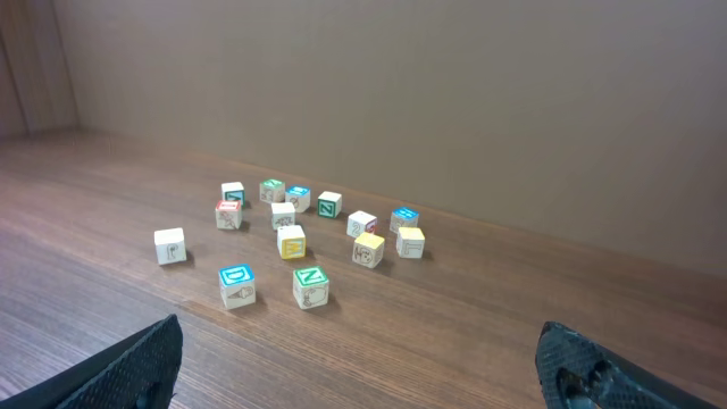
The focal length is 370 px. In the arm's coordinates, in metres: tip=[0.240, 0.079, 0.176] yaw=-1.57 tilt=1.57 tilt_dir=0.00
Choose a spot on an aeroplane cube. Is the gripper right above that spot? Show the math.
Aeroplane cube: pixel (291, 236)
Going straight down, the gripper lands: below the image
Offset right in the image ≈ -0.070 m
Offset up in the image ≈ 0.322 m
Image right, in the arm's axes = (cos(yaw), sin(yaw)) = (cos(-1.57), sin(-1.57)) = (0.001, -1.000)
Image up, in the arm's axes = (-sin(yaw), cos(yaw)) = (1.000, 0.001)
Move = offset right · image right + offset up · image up = -0.070 · (0.001, -1.000) + 0.322 · (1.000, 0.001) = (0.322, 0.070) m
New position = tip + move = (0.240, 0.079) + (0.322, 0.070) = (0.562, 0.149) m
Distance to move = √(0.322² + 0.070²) = 0.330 m
Lined up (within 0.02 m)? 0.330 ≥ 0.02, so no
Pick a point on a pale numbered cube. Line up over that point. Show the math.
Pale numbered cube: pixel (167, 238)
Going straight down, the gripper lands: below the image
Offset right in the image ≈ -0.209 m
Offset up in the image ≈ 0.298 m
Image right, in the arm's axes = (cos(yaw), sin(yaw)) = (cos(-1.57), sin(-1.57)) = (0.001, -1.000)
Image up, in the arm's axes = (-sin(yaw), cos(yaw)) = (1.000, 0.001)
Move = offset right · image right + offset up · image up = -0.209 · (0.001, -1.000) + 0.298 · (1.000, 0.001) = (0.298, 0.209) m
New position = tip + move = (0.240, 0.079) + (0.298, 0.209) = (0.538, 0.288) m
Distance to move = √(0.298² + 0.209²) = 0.364 m
Lined up already (within 0.02 m)? 0.364 ≥ 0.02, so no
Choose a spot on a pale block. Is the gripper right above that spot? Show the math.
Pale block: pixel (311, 283)
Going straight down, the gripper lands: below the image
Offset right in the image ≈ -0.034 m
Offset up in the image ≈ 0.234 m
Image right, in the arm's axes = (cos(yaw), sin(yaw)) = (cos(-1.57), sin(-1.57)) = (0.001, -1.000)
Image up, in the arm's axes = (-sin(yaw), cos(yaw)) = (1.000, 0.001)
Move = offset right · image right + offset up · image up = -0.034 · (0.001, -1.000) + 0.234 · (1.000, 0.001) = (0.234, 0.034) m
New position = tip + move = (0.240, 0.079) + (0.234, 0.034) = (0.474, 0.113) m
Distance to move = √(0.234² + 0.034²) = 0.236 m
Lined up (within 0.02 m)? 0.236 ≥ 0.02, so no
